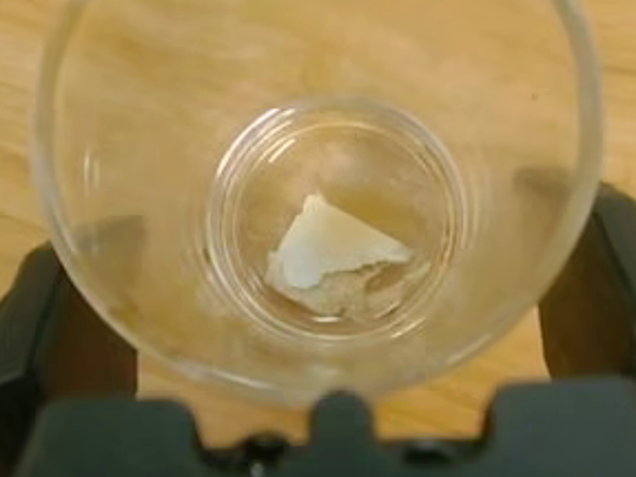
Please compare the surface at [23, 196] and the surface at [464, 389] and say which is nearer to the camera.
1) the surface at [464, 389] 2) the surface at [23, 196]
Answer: 1
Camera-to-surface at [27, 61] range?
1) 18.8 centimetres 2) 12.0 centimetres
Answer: 1
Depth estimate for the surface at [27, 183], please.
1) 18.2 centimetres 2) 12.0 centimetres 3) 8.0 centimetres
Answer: 1
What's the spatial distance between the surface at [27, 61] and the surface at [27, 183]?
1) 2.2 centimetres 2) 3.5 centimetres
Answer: 2
